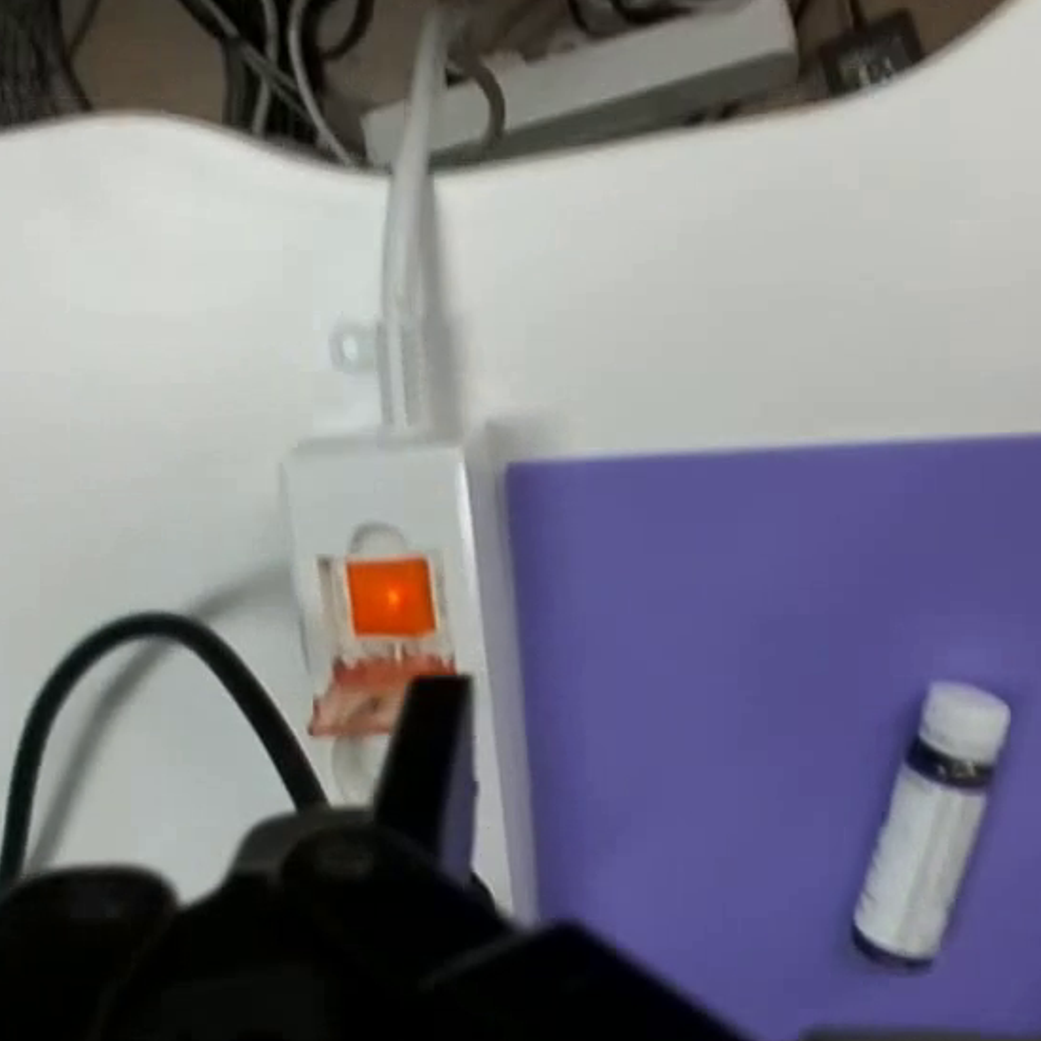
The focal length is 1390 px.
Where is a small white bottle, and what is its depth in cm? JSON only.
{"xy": [930, 825], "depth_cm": 37.8}
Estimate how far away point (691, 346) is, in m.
0.374
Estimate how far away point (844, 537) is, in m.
0.383
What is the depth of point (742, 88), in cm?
103.5
